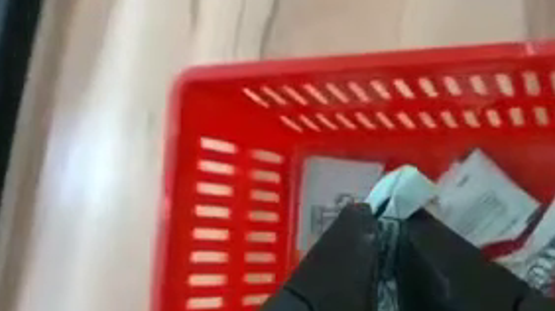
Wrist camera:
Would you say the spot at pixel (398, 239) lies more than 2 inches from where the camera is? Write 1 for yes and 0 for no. 1
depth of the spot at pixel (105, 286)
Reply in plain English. From where the picture was taken, the spot at pixel (105, 286) is about 10.6 inches away.
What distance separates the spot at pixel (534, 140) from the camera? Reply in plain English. The camera sees the spot at pixel (534, 140) at a depth of 7.5 inches.
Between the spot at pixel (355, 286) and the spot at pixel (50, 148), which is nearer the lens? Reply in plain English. Between the spot at pixel (50, 148) and the spot at pixel (355, 286), the one closer to the camera is the spot at pixel (355, 286).
